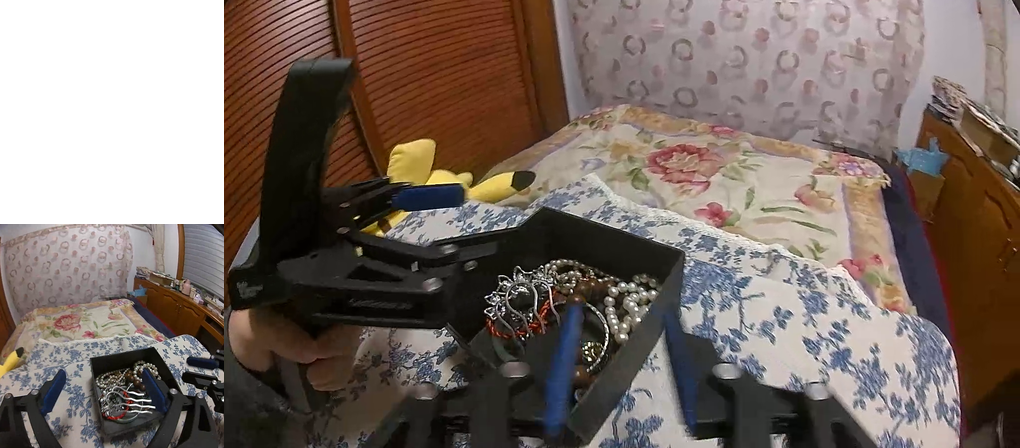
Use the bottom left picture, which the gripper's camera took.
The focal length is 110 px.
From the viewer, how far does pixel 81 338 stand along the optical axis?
2.340ft

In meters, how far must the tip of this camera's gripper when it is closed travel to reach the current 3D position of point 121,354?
0.065

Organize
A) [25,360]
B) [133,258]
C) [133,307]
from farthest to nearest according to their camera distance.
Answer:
[133,258]
[133,307]
[25,360]

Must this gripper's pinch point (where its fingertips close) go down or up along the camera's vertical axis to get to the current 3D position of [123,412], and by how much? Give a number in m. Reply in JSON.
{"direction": "down", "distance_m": 0.081}

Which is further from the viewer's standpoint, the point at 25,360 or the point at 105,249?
the point at 105,249

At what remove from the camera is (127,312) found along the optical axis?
1065 mm

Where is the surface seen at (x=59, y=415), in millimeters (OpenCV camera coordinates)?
(-91, 140, 131)

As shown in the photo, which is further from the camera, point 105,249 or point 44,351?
point 105,249

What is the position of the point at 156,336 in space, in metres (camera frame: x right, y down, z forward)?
(0.341, 0.002, 0.761)

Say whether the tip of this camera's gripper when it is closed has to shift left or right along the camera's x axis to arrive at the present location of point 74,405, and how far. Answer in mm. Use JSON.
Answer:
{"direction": "left", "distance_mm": 57}

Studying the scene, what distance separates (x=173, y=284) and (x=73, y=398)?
6.295ft

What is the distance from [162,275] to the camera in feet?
4.326

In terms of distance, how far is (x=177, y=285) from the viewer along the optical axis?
1362mm

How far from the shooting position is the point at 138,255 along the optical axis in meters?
1.631

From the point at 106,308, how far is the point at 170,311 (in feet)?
3.040

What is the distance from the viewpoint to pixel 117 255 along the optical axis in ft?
4.916

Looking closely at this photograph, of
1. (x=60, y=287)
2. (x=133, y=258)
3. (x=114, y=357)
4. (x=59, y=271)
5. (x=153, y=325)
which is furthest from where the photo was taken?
(x=133, y=258)

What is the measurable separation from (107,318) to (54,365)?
64.6 centimetres

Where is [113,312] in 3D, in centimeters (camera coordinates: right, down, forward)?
(1.3, -23.7, 105.1)

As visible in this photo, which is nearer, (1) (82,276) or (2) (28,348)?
(2) (28,348)

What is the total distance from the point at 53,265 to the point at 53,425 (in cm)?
191.9

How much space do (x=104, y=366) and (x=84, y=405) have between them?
0.082m

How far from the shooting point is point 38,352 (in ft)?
1.601

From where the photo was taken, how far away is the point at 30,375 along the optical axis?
0.596 feet

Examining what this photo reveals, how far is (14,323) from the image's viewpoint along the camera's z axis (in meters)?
1.377

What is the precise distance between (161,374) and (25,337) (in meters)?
0.899

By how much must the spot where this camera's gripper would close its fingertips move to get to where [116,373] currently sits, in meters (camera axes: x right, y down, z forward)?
(0.019, 0.034, 0.072)
